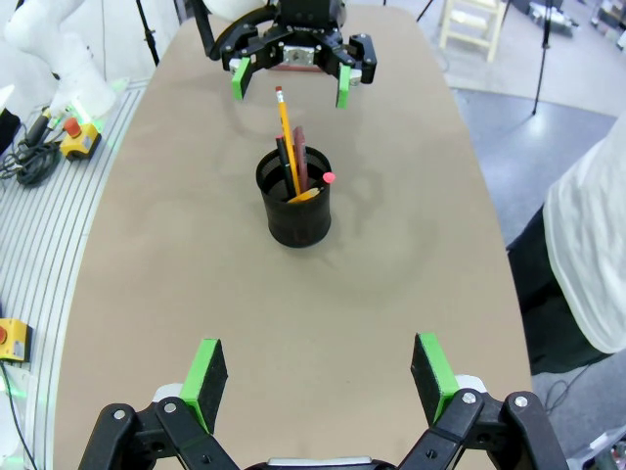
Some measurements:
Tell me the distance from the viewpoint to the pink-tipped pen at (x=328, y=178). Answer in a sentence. Relative to the camera, the pink-tipped pen at (x=328, y=178) sits at a depth of 36.1 cm.
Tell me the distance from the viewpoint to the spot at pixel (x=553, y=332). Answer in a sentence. Relative to the camera, the spot at pixel (x=553, y=332) sits at a depth of 57.4 cm.
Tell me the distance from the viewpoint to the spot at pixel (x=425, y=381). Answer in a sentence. Relative to the camera, the spot at pixel (x=425, y=381) sits at a depth of 11.1 cm.
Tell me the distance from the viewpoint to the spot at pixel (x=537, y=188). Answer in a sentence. Relative to the camera, the spot at pixel (x=537, y=188) sits at a depth of 165.2 cm.
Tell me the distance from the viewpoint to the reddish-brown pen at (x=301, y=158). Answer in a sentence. Relative to the camera, the reddish-brown pen at (x=301, y=158) sits at a depth of 36.7 cm.
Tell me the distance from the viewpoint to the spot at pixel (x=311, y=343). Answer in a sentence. Relative to the camera, the spot at pixel (x=311, y=343) sits at a depth of 39.0 cm.
